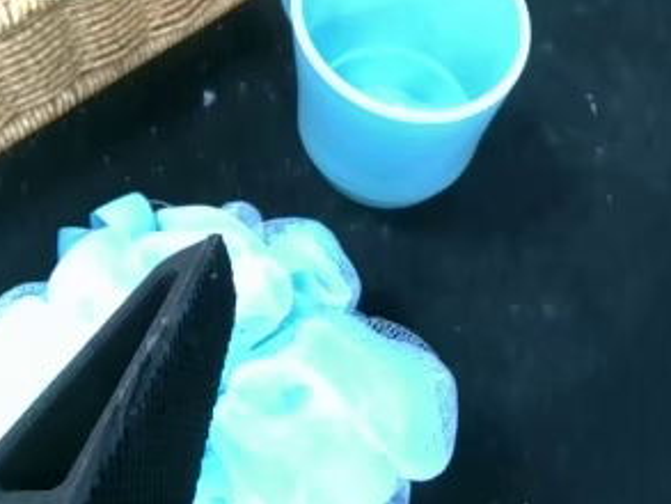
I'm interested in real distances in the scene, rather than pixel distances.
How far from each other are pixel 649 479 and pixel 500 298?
0.096 metres

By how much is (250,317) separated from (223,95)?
0.512 ft

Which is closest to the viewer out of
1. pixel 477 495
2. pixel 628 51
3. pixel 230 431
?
pixel 230 431

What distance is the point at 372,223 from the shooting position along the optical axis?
0.316 m

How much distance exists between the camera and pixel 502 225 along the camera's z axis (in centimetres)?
31.9

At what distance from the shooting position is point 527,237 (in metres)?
0.317

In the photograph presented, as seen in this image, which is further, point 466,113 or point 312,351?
point 466,113

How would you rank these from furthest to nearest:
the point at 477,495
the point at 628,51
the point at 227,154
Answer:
the point at 628,51 → the point at 227,154 → the point at 477,495

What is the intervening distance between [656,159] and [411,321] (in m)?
0.144

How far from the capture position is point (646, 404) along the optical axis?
0.293 metres

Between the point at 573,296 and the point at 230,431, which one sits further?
the point at 573,296

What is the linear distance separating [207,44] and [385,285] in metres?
0.134

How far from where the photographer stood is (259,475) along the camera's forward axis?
198 mm

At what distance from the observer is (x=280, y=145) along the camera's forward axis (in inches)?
12.86

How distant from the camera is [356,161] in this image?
0.277 meters

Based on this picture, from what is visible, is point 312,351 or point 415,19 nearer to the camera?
point 312,351

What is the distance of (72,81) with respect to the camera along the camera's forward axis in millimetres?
316

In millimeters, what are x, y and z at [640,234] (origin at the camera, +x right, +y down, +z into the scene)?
(138, -8, 320)

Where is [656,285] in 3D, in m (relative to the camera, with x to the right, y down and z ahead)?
(0.143, 0.015, 0.312)

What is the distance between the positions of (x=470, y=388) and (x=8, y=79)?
8.22 inches

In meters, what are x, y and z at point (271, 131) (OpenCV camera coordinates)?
(-0.026, -0.052, 0.329)

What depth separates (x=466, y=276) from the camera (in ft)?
1.017

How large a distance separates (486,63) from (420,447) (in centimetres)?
14.6
